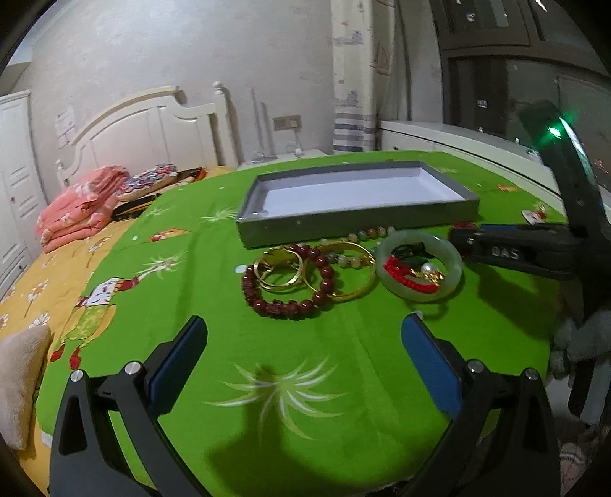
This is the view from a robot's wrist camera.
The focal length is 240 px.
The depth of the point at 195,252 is 25.7 cm.
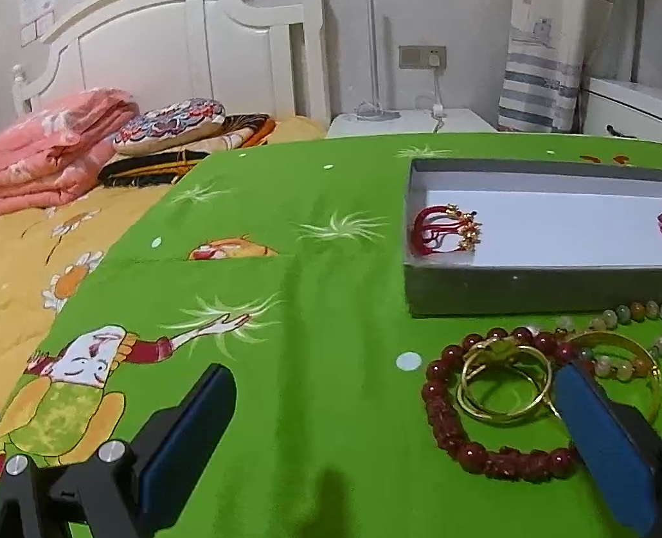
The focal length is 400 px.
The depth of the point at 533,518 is 11.1 cm.
